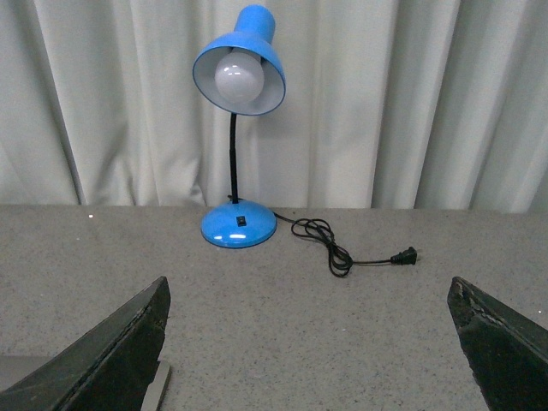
Input: Please tell me the depth of pixel (260,365) as seen from the camera. Tell me briefly.
Output: Close to 386mm.
Input: Which object lies further away from the lens, pixel (245,267) or pixel (522,207)? Tell me briefly.
Output: The farther one is pixel (522,207).
Input: Okay, pixel (85,154) versus pixel (288,310): which one's closer to the camera? Tell me briefly.
Output: Pixel (288,310), I think.
